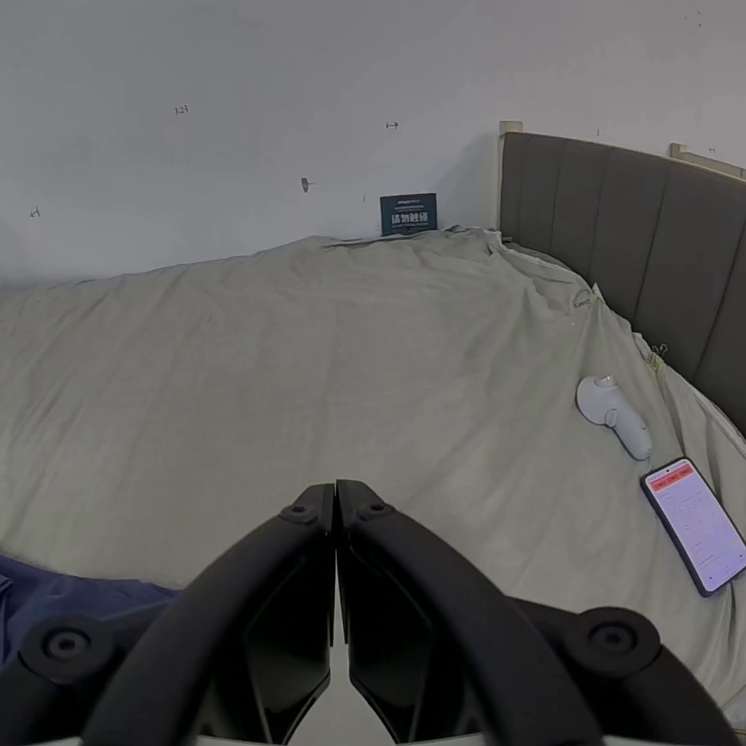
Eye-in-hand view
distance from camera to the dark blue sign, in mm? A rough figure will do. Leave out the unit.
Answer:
1157
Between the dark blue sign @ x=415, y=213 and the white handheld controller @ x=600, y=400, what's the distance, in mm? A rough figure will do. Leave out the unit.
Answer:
874
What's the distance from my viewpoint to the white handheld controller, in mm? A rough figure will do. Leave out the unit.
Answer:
401
